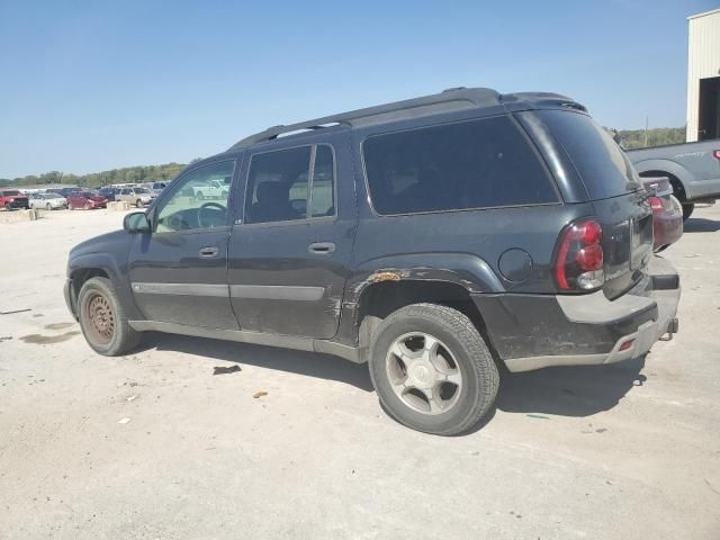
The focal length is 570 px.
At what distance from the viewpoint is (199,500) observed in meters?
2.99

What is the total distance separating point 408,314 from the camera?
3.50 m

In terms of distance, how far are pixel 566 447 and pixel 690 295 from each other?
3951mm

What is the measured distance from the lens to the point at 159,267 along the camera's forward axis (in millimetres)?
4934

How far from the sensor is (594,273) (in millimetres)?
3021

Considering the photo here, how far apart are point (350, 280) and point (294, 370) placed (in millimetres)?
1507

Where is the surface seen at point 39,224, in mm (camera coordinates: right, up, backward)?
(-15569, 2216, -27906)

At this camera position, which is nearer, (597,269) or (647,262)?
(597,269)

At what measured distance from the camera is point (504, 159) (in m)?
3.23

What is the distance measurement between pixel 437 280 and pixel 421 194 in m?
0.56

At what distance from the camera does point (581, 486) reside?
9.46 ft

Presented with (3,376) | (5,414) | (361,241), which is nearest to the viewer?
(361,241)

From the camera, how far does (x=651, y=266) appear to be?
402cm

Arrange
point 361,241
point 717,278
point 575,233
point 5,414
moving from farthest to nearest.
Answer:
point 717,278 > point 5,414 > point 361,241 > point 575,233

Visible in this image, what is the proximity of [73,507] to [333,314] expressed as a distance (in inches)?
72.3

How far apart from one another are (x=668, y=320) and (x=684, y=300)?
3.04 meters

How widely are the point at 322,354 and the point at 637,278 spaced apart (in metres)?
2.77

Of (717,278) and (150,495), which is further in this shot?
(717,278)

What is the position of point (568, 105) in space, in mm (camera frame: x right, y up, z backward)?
(1315, 1039, -3615)

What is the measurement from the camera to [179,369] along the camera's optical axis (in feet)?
16.8

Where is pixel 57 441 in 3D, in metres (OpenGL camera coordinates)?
(-2.00, -1.14, -3.81)

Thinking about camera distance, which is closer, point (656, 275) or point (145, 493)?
point (145, 493)

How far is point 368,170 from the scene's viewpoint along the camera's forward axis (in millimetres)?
3750
